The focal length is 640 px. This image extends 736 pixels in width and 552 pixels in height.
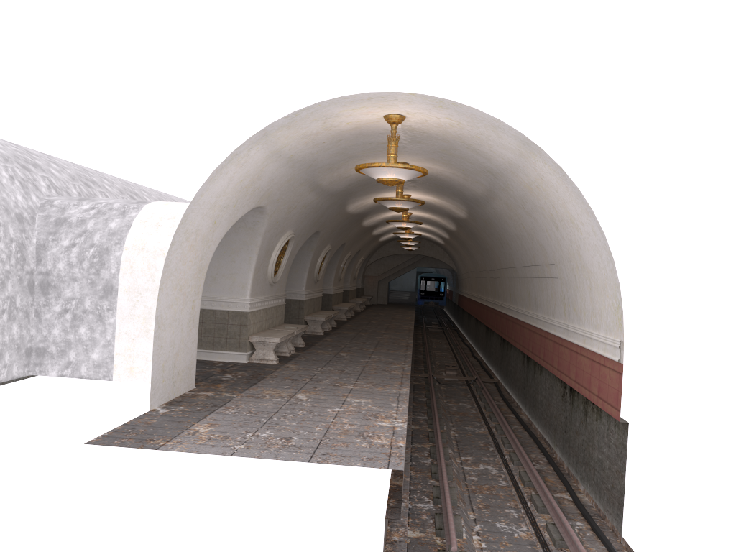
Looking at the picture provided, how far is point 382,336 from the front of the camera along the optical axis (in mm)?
18723

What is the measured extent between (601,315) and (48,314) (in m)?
7.97

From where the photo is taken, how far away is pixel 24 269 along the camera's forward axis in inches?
370

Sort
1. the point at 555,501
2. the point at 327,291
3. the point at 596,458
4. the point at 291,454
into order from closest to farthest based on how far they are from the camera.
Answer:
the point at 291,454
the point at 555,501
the point at 596,458
the point at 327,291

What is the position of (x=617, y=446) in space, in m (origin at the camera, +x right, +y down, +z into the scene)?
(3.02, 2.06, 7.70)

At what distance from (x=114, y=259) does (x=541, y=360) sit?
304 inches

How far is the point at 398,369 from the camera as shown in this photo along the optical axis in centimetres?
1249

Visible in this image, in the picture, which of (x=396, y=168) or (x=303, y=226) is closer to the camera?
(x=396, y=168)

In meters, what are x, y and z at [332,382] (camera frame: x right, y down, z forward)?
(-0.59, 1.76, 10.60)

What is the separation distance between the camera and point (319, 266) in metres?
19.2

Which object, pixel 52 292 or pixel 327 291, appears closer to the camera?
pixel 52 292

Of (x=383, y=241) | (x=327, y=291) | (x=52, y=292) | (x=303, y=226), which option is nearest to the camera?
(x=52, y=292)

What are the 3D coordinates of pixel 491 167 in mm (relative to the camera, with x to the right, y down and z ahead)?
(1937, -1711, 10016)

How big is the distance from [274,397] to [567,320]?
4.73 meters

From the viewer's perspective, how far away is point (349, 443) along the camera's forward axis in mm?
6846

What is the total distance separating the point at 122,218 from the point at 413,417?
6.76m

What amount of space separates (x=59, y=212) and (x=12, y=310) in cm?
182

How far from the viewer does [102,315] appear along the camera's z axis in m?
9.56

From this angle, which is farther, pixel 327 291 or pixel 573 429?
pixel 327 291

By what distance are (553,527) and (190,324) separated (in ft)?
17.8

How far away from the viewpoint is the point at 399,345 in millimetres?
16694

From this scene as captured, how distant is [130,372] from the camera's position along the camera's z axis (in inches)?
375

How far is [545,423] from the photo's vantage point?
1187cm
